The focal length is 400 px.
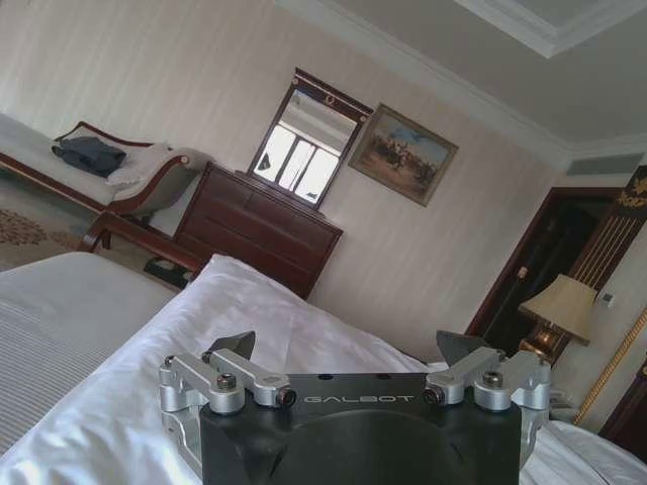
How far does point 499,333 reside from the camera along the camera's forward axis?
362.6 cm

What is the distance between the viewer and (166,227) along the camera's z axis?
3.45m

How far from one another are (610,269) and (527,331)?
112.2 cm

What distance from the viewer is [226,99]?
337.8 centimetres

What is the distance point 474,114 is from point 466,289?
1.59 m

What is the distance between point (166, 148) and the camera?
3211 mm

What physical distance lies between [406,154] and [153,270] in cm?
229.2

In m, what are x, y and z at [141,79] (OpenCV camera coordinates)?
(-1.545, -1.414, 3.311)

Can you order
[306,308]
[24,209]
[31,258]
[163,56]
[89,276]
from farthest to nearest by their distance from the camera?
[163,56]
[24,209]
[31,258]
[306,308]
[89,276]

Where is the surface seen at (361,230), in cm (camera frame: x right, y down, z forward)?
(32.5, -15.5, 362.1)

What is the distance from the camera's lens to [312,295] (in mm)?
3681

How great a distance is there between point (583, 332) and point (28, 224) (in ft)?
11.30

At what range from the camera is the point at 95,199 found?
2721mm

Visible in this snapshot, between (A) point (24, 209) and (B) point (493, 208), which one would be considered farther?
(B) point (493, 208)

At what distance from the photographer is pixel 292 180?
346.8cm

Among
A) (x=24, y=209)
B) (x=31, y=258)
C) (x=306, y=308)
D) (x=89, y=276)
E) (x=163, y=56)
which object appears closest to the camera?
(x=89, y=276)

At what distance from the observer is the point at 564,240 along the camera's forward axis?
351.5cm

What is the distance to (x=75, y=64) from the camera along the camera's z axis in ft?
10.70

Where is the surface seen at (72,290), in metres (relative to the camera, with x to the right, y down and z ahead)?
(-0.757, 0.127, 1.181)

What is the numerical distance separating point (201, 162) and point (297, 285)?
3.878 ft

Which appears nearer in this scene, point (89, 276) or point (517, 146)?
point (89, 276)

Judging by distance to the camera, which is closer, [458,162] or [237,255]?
[237,255]

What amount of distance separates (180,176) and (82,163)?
676 millimetres
